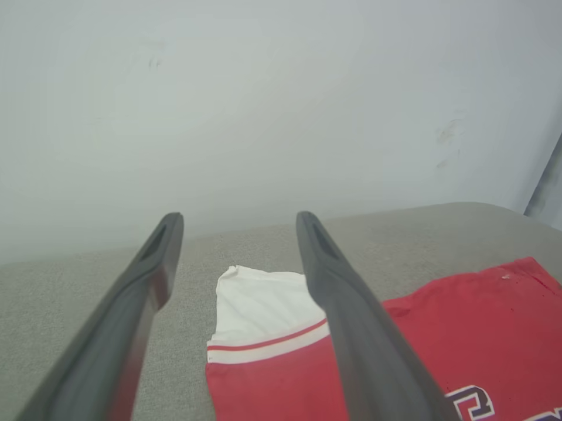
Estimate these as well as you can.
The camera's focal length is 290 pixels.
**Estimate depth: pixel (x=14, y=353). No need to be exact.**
0.24 m

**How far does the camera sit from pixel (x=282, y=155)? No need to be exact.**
0.64 m

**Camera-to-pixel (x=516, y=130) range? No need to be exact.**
0.90 m

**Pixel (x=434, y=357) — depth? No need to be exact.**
0.28 m

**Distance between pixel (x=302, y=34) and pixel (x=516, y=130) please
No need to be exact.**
0.76 m

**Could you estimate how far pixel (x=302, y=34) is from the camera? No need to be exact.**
0.55 m

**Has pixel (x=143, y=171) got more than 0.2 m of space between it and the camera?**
yes

